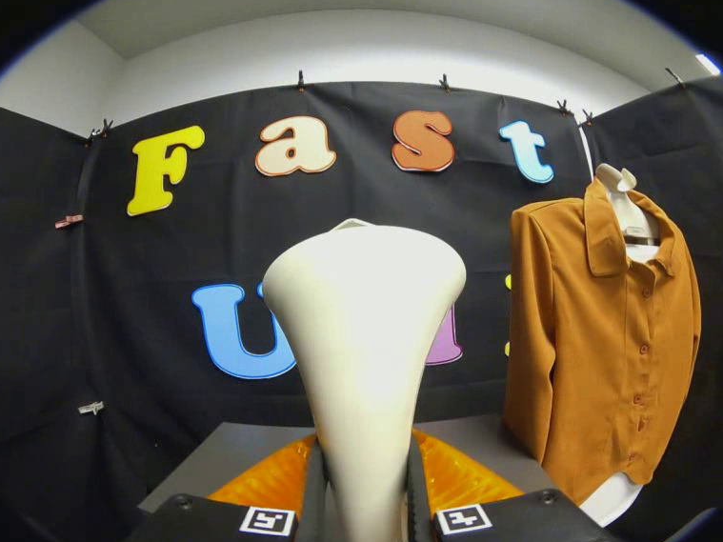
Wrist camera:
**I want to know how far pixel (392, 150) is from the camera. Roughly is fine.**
93 centimetres.

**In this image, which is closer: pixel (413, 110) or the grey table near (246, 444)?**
The grey table near (246, 444).

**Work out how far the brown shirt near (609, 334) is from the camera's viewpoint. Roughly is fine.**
34 centimetres.

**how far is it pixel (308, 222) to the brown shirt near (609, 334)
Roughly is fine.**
79 centimetres.

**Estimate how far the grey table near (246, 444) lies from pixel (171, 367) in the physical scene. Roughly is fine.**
55 centimetres.

